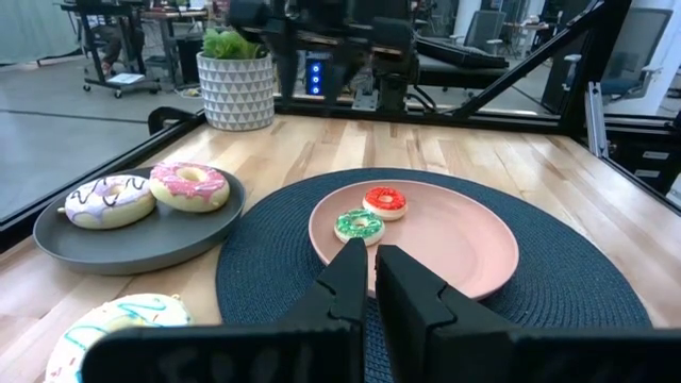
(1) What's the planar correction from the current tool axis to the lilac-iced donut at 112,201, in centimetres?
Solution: Aligning the claw with the lilac-iced donut at 112,201 in the gripper's frame takes 25.5 centimetres to the left and 7.4 centimetres down.
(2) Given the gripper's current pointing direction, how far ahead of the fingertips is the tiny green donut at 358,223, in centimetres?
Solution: About 22.7 centimetres, forward only.
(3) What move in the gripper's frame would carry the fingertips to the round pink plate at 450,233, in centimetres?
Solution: It's 10.3 centimetres to the right, 10.9 centimetres down and 23.6 centimetres forward.
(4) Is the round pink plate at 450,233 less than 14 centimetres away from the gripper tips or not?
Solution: no
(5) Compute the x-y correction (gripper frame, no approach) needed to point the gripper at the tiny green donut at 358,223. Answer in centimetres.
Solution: The alignment correction needed for the tiny green donut at 358,223 in the gripper frame is 0.4 centimetres to the right and 9.3 centimetres down.
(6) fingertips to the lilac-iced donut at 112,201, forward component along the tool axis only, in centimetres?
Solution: Around 23.9 centimetres forward.
